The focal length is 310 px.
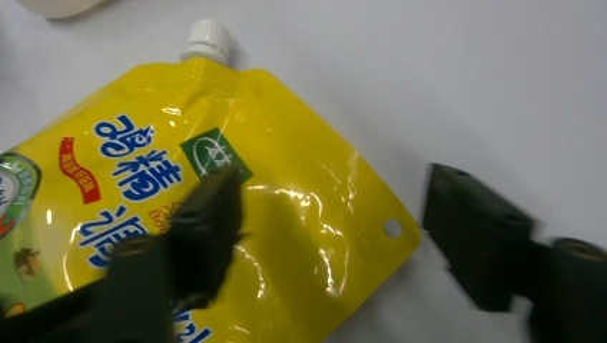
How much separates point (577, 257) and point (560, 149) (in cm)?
10.7

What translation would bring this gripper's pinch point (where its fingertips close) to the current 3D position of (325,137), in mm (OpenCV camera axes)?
(-1, -18, -4)

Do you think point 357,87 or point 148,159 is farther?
point 357,87

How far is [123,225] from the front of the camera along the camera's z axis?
0.111m

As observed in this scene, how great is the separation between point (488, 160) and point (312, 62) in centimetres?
9.8

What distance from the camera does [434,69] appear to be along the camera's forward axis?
0.523ft

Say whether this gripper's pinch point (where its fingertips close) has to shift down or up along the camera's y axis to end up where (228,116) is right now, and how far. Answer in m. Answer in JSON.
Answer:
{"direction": "up", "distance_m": 0.030}

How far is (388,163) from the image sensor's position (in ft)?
0.462

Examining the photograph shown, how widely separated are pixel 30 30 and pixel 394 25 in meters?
0.206

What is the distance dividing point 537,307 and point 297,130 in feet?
0.296

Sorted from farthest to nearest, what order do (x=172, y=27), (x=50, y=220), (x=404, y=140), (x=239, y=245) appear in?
(x=172, y=27) → (x=404, y=140) → (x=50, y=220) → (x=239, y=245)

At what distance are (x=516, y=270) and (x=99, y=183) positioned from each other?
139 mm

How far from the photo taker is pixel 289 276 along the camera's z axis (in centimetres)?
9.1

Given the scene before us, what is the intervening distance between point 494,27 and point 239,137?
15.1cm

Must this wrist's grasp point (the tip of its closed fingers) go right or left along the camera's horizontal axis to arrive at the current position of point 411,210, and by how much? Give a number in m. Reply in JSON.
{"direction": "right", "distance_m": 0.038}

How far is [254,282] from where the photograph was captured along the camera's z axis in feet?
0.293

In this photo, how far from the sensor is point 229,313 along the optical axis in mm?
87

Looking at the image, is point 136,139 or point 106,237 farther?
point 136,139

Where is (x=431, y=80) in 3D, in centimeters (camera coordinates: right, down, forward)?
(6.5, -4.6, 15.7)

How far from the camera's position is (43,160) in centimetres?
12.6

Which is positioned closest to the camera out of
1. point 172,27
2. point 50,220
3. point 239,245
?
point 239,245

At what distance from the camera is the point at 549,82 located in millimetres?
155

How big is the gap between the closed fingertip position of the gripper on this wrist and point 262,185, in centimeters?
2.5

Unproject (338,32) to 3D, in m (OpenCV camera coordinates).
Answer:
(0.020, -0.077, 0.171)

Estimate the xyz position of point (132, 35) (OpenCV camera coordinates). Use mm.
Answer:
(-96, -77, 174)

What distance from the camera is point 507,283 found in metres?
0.068
